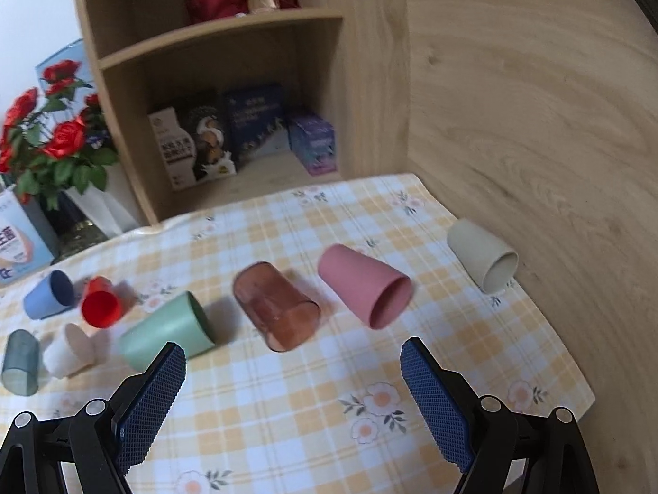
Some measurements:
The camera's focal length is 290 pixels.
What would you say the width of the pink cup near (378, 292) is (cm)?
Somewhere near 6.4 centimetres.
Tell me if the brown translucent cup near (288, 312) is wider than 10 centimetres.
no
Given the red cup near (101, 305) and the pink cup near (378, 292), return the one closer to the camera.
The pink cup is nearer.
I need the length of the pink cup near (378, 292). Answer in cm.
12.2 centimetres, roughly.
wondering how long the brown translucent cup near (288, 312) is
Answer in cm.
I'd guess 10.9 centimetres.
